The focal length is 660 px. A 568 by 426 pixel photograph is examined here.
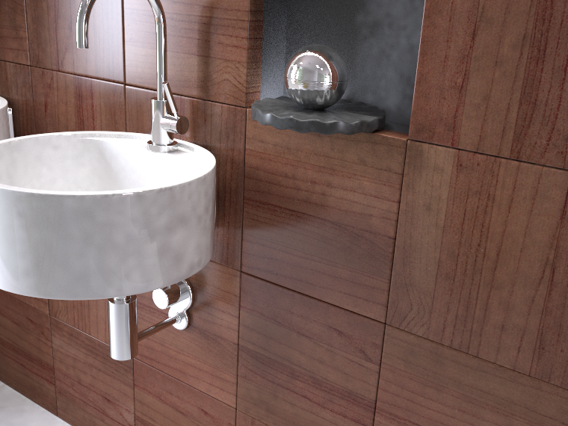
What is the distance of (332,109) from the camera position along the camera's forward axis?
1.09 metres

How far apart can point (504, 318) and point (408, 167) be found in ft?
0.89

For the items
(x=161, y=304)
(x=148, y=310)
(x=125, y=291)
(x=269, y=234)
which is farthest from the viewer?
(x=148, y=310)

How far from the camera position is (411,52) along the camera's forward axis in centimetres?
110

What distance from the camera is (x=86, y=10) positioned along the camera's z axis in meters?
1.05

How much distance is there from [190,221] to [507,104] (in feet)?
1.67

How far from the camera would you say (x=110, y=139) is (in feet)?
4.30

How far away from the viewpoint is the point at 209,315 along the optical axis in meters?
1.37

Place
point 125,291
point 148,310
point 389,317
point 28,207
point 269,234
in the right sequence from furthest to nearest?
point 148,310
point 269,234
point 389,317
point 125,291
point 28,207

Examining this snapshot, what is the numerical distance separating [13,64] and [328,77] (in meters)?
0.90

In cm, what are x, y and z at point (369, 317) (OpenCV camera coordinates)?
(15, 18, 113)

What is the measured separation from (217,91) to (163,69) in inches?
4.1

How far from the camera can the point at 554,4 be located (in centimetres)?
84

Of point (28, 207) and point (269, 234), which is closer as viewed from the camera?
point (28, 207)

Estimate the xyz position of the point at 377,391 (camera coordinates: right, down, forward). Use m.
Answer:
(0.16, 0.31, 1.16)

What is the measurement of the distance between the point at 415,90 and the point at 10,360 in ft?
4.88

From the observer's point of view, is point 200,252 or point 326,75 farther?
point 200,252

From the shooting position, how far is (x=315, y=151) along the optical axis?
1.11 meters

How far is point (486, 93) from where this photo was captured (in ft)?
3.02

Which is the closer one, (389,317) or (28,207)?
(28,207)

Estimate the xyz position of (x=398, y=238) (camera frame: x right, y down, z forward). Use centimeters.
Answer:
(18, 4, 106)

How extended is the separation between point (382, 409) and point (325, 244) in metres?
0.31

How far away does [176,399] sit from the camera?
59.1 inches
